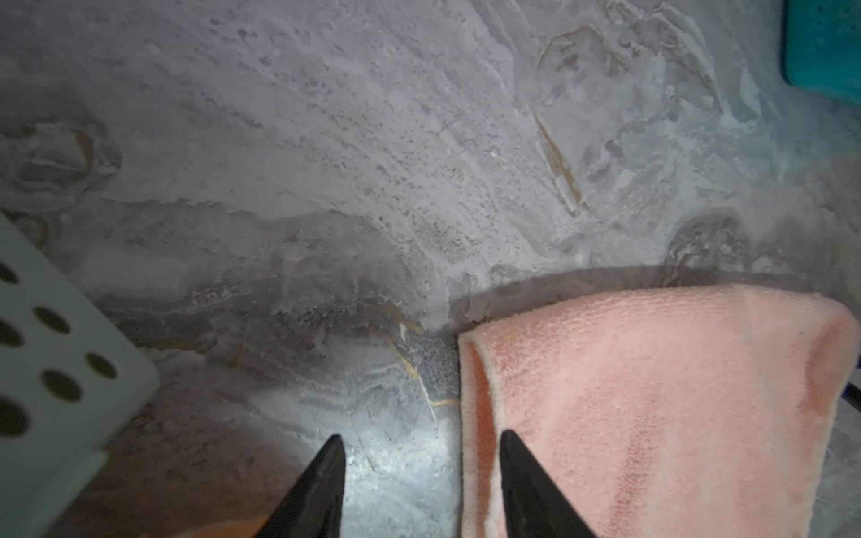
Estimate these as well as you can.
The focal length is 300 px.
[INFO] the teal basket seen at x=79, y=379 lateral side relative to the gripper: left
[INFO] TCP lateral offset to the pink towel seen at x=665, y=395 (mm): 154 right
[INFO] the pink towel distance along gripper axis (mm): 73
